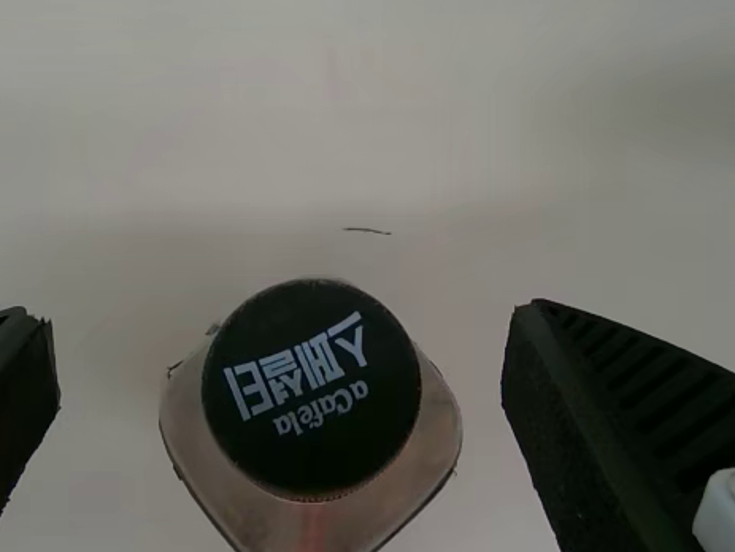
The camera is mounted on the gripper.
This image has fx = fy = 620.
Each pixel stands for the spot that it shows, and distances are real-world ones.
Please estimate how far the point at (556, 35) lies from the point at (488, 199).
113 mm
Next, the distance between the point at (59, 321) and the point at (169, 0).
190 mm
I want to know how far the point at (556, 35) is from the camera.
349 mm
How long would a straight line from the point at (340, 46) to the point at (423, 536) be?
248 mm
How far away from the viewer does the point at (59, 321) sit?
270 mm
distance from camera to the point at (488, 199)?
310 mm
